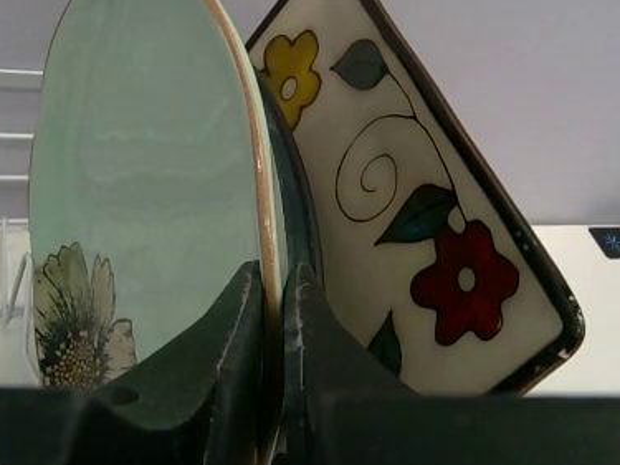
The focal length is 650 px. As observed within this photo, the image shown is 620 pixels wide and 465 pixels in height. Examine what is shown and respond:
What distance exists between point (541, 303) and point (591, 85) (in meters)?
0.325

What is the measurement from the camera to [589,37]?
41.1cm

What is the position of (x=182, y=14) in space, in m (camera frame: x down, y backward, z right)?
(-0.062, -0.180, -0.036)

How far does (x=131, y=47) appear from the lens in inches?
8.08

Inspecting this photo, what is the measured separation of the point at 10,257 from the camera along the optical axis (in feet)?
1.194

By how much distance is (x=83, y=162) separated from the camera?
24.3cm

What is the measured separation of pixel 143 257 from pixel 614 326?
406mm

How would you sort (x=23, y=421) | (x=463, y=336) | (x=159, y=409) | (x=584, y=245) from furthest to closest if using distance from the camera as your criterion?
1. (x=584, y=245)
2. (x=463, y=336)
3. (x=159, y=409)
4. (x=23, y=421)

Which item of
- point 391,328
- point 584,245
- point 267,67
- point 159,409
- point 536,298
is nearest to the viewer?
point 159,409

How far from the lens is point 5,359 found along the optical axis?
1.073 ft

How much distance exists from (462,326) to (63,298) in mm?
160

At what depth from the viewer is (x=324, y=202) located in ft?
0.864

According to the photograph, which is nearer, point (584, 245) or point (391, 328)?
point (391, 328)

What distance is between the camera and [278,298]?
0.417 ft

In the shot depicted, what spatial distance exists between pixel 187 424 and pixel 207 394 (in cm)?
1.6

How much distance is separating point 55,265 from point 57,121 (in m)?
0.059

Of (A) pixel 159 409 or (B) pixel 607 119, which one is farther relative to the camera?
(B) pixel 607 119

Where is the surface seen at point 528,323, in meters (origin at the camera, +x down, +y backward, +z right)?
(0.025, -0.179, 0.060)

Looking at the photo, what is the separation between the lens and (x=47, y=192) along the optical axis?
0.861 ft

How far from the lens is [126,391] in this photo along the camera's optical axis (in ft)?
0.256

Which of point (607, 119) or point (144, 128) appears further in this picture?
point (607, 119)

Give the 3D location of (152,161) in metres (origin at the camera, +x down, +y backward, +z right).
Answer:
(-0.023, -0.211, -0.051)

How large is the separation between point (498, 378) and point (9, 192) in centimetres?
29.7
